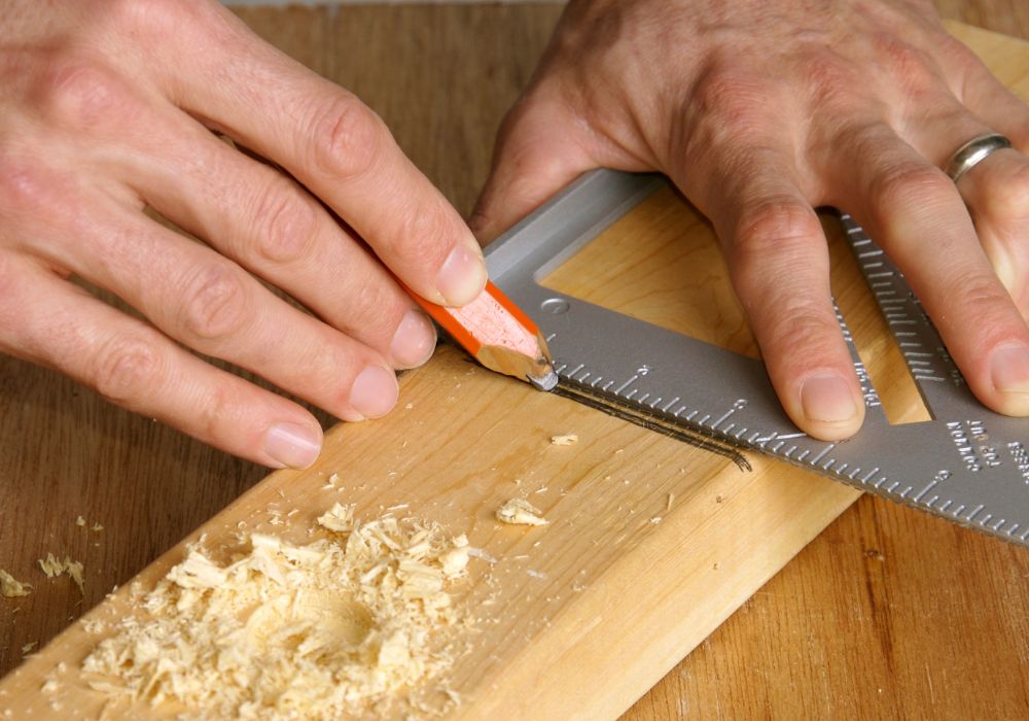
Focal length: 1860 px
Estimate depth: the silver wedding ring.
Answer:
Around 499mm
